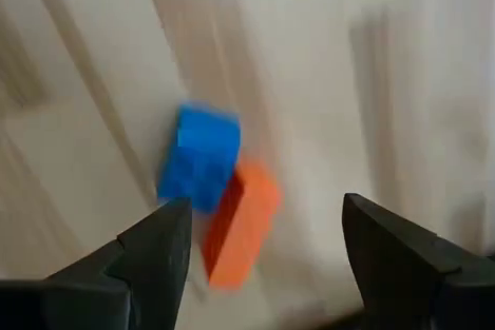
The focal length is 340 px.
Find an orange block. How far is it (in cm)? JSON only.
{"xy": [242, 224], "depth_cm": 17.4}
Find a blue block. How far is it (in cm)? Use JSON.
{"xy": [200, 156], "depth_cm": 16.6}
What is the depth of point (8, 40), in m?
0.149
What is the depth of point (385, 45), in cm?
18.2
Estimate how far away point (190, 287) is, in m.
0.229
